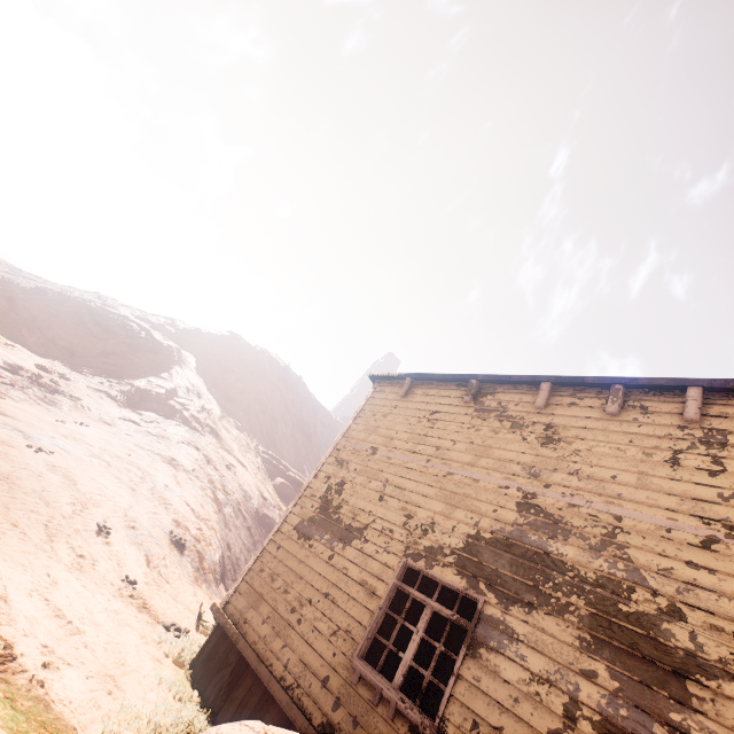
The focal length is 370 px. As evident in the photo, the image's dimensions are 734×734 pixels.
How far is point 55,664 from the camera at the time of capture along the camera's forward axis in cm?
452

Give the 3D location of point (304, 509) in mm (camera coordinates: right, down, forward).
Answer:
(-1339, 3059, 7863)

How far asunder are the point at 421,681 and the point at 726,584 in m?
6.33

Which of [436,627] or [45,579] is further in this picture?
[436,627]

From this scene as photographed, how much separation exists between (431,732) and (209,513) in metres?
14.1

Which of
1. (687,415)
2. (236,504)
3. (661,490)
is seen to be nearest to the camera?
(661,490)

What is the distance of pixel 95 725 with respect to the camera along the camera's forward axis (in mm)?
4094

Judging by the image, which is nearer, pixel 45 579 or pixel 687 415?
pixel 687 415

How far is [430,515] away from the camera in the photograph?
20.1 ft

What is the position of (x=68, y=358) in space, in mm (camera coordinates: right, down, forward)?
(-21102, -608, 25922)

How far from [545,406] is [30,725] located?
7.50 m

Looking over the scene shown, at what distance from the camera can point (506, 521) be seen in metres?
5.35

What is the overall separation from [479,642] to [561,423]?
11.2ft

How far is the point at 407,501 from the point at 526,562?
2.21m

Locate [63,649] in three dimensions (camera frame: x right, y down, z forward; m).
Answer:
(-4.03, 3.76, 4.88)

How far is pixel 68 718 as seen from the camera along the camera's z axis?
3.91m

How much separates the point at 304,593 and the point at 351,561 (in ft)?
3.25

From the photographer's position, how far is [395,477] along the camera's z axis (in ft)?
23.4

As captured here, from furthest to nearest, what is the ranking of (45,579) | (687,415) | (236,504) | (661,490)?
(236,504), (45,579), (687,415), (661,490)

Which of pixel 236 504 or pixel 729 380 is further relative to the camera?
pixel 236 504

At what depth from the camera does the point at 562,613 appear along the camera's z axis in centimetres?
424

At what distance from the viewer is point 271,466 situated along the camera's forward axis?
33531 mm

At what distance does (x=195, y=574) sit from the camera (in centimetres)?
1166
